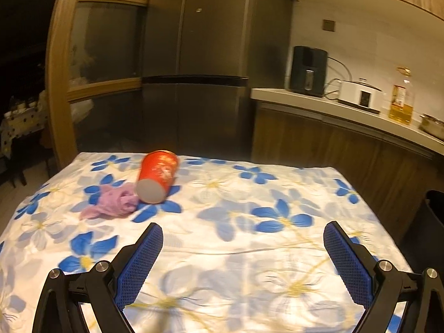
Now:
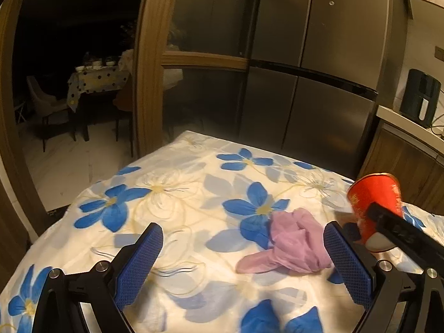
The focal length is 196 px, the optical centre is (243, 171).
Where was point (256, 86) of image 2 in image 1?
[149, 100]
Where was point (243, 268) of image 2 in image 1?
[82, 216]
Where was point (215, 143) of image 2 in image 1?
[95, 156]
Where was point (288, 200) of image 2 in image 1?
[125, 180]
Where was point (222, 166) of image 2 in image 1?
[92, 169]
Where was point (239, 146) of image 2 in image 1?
[111, 154]
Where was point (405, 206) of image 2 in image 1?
[259, 166]
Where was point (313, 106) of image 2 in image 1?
[193, 105]
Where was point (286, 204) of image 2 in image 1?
[122, 182]
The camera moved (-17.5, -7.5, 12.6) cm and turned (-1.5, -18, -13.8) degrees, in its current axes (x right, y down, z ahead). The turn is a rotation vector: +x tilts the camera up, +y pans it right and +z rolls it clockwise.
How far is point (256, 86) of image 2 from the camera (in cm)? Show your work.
Match in image 1: (149, 100)
Lens distortion: too large to triangulate
Estimated depth ≈ 98.5 cm
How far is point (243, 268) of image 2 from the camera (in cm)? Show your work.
Match in image 1: (82, 216)
Lens distortion: too large to triangulate
Estimated depth ≈ 16.1 cm
